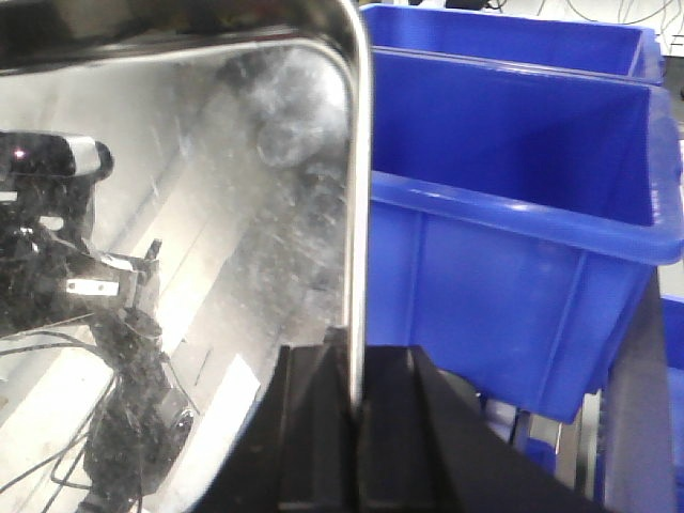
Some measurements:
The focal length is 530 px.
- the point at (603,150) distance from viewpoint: 56.8 centimetres
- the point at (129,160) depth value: 18.2 centimetres
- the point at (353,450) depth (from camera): 8.8 centimetres
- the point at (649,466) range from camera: 30.1 centimetres
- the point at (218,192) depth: 17.4 centimetres
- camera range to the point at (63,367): 18.8 centimetres
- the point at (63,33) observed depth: 17.3 centimetres
